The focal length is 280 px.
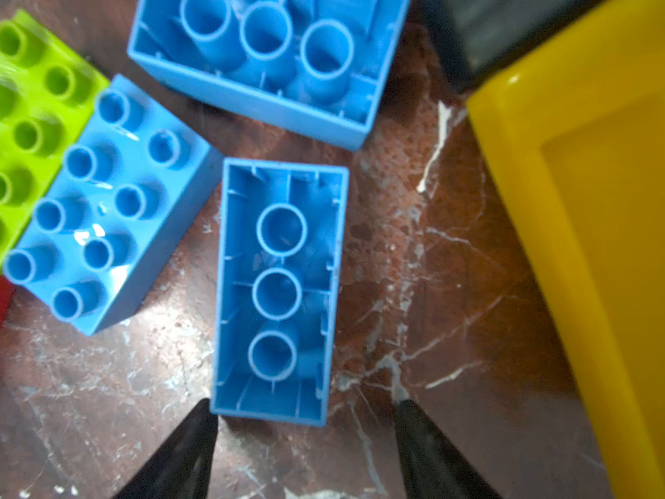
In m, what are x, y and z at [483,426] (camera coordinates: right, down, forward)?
(0.052, 0.057, 0.103)

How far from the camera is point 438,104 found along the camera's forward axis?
0.09m

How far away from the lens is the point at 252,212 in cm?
8.2

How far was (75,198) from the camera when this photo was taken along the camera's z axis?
7.2cm

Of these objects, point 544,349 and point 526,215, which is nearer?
point 526,215

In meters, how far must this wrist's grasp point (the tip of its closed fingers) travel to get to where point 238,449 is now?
0.03

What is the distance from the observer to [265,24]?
0.07m

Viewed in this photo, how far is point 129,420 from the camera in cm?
9.6

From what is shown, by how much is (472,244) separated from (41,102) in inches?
5.30

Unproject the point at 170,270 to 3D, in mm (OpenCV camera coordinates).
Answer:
(-58, 7, 93)

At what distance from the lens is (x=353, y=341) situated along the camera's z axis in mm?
99

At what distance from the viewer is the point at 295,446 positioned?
0.10 metres

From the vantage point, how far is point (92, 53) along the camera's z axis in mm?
87

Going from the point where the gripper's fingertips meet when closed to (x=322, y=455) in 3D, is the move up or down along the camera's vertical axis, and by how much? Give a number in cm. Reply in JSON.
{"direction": "down", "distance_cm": 1.8}

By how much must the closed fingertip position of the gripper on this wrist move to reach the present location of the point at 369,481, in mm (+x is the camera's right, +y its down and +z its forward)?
(23, 27, 8)

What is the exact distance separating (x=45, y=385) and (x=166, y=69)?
0.12 metres

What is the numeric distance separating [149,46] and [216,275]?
0.06 metres

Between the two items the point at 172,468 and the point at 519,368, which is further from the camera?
the point at 519,368

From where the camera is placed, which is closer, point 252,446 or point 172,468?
point 172,468

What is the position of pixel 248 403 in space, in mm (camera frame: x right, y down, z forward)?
(-24, 40, 75)

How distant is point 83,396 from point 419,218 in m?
0.14

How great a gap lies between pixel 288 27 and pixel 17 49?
0.249ft

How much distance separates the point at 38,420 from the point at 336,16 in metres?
0.17

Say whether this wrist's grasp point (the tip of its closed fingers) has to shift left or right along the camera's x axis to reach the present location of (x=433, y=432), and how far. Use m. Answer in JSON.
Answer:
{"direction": "right", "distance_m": 0.036}

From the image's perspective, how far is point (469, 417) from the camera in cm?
10.3
